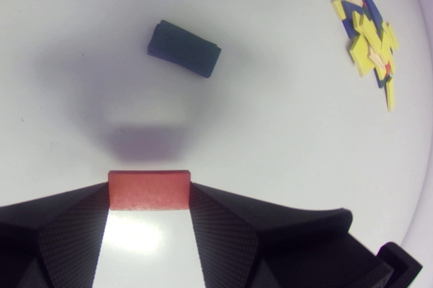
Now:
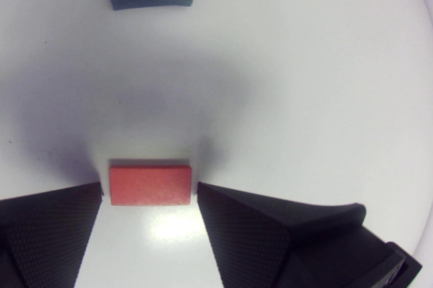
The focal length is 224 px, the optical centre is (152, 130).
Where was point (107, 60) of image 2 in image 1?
[126, 92]
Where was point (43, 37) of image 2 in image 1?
[83, 49]
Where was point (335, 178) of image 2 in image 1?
hidden
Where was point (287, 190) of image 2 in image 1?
hidden
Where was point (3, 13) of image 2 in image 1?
[57, 8]
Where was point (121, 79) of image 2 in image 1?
[131, 112]
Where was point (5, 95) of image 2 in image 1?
[33, 81]
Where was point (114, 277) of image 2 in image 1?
hidden
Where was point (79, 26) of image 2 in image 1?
[115, 54]
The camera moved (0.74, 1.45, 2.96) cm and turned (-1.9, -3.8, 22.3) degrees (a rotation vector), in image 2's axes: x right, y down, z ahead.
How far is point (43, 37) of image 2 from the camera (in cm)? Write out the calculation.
Match in image 1: (83, 49)
Lens distortion: too large to triangulate
Depth ≈ 10.7 cm
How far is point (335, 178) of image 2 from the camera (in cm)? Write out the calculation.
Match in image 1: hidden, so can't triangulate
Depth ≈ 12.4 cm
